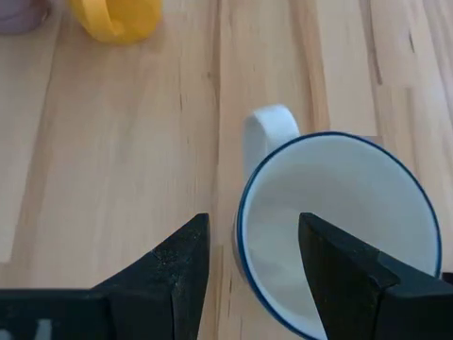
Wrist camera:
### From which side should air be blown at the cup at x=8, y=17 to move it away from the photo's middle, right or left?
right

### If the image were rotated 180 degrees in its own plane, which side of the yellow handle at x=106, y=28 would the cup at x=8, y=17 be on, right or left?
right

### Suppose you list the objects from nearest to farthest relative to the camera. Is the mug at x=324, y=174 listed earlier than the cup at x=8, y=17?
yes

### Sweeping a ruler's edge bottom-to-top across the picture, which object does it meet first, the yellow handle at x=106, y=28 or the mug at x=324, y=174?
the mug

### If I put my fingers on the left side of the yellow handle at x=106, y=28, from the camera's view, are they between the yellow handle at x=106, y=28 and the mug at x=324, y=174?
no

